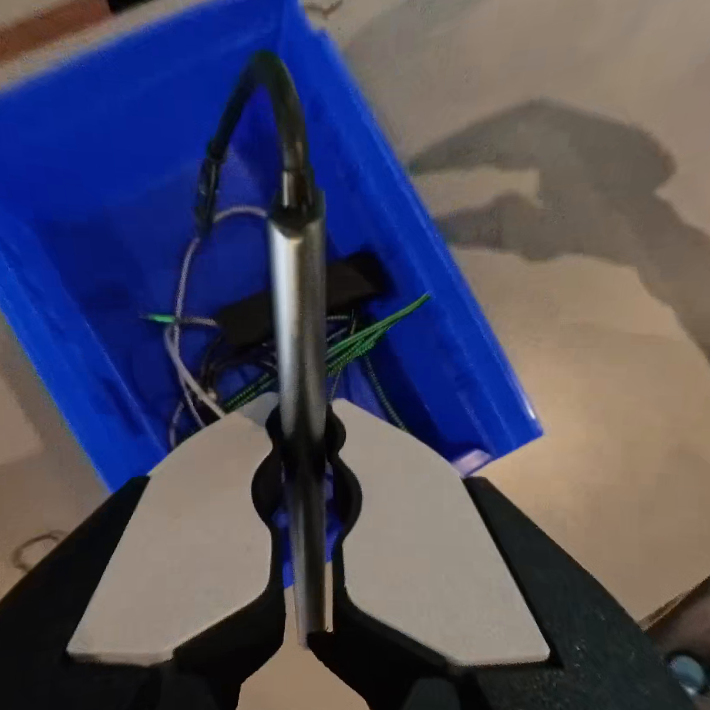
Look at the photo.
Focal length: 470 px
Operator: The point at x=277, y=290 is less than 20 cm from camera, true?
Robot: Yes.
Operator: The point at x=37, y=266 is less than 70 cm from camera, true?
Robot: Yes.
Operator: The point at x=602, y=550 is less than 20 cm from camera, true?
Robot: No.
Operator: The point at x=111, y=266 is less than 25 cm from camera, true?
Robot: No.
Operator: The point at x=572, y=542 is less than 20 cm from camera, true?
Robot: No.
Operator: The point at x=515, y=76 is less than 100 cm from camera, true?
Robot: Yes.
